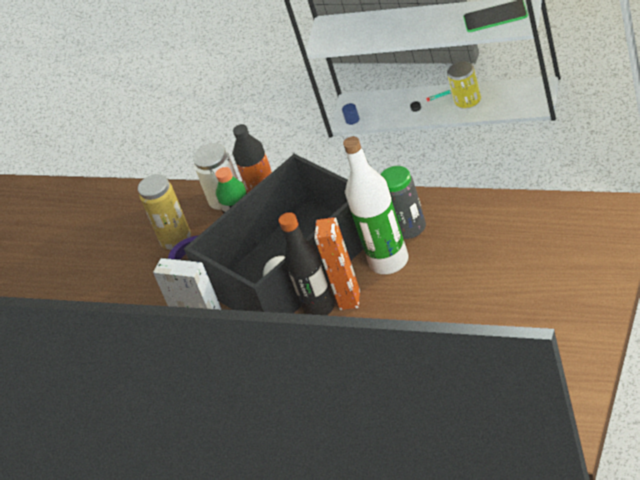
Input: What's the depth of the jar @ <404, 200> in this frame?
A. 11.0ft B. 6.7ft
Output: A. 11.0ft
Input: How far into the scene is the point at <295, 212>, counting from the camera?
A. 6.6ft B. 11.7ft C. 20.7ft D. 3.7ft
Output: B. 11.7ft
Input: Estimate the true distance between the box @ <337, 263> and the jar @ <404, 200>.
A. 0.2ft B. 1.3ft C. 0.3ft D. 0.7ft
Output: D. 0.7ft
